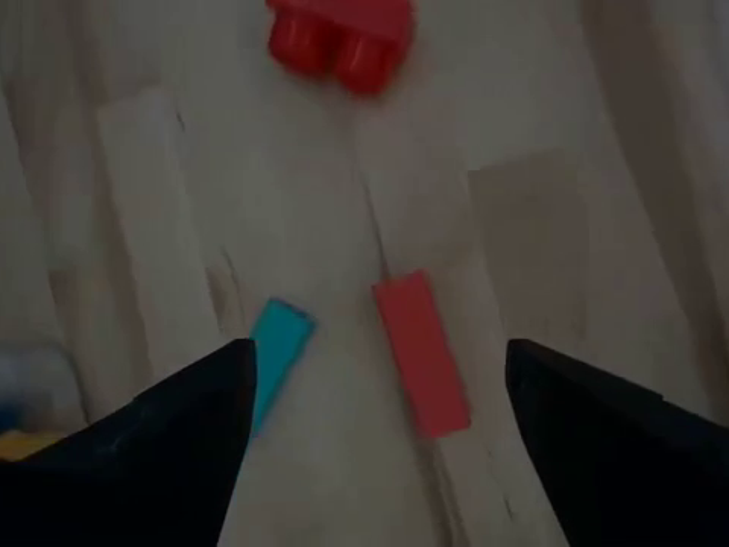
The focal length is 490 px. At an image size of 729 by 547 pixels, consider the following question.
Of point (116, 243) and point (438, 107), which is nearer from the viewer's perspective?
point (438, 107)

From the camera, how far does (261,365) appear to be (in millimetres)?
239

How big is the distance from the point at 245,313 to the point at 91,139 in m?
0.13

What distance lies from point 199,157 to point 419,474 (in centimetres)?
19.5

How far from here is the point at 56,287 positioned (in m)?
0.27

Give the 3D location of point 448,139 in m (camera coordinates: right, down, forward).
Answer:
(0.040, -0.063, 0.237)

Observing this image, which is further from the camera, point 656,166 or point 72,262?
point 72,262

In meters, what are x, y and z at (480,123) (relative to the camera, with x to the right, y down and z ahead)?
(0.054, -0.070, 0.235)

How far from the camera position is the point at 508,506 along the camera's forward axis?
0.24 meters

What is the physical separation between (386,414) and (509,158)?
0.14 m

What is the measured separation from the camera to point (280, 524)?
0.26m

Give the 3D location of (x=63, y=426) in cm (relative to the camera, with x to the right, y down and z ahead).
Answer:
(-17.0, 8.6, 26.9)

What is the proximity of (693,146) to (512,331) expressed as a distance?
113 mm

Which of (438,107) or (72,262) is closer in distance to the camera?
(438,107)

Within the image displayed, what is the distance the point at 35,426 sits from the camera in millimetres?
271

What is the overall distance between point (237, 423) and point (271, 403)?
6.25 inches

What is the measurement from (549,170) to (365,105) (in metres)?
0.09

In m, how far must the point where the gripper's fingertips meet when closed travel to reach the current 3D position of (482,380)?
0.14

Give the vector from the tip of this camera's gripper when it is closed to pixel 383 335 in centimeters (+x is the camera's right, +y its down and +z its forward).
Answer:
(0.4, 1.1, 13.5)

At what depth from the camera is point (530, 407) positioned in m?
0.10

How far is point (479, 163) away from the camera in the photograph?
236mm

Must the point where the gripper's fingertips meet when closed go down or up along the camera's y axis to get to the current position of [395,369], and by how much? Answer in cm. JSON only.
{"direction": "down", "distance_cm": 2.8}

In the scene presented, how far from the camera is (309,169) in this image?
246 mm

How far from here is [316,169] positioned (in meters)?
0.24

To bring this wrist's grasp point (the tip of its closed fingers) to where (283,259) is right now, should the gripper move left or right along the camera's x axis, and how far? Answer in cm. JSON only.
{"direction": "left", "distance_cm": 4.6}
